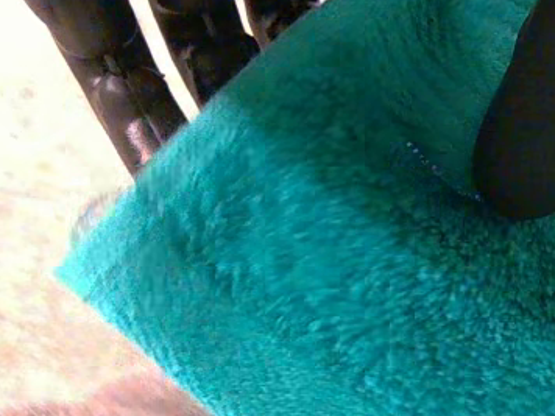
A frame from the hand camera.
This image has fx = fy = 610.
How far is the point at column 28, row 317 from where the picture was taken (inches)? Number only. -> 23.2
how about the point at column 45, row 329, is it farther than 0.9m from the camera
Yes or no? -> No
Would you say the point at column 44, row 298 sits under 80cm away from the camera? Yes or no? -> Yes
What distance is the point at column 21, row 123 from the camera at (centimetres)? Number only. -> 58.1
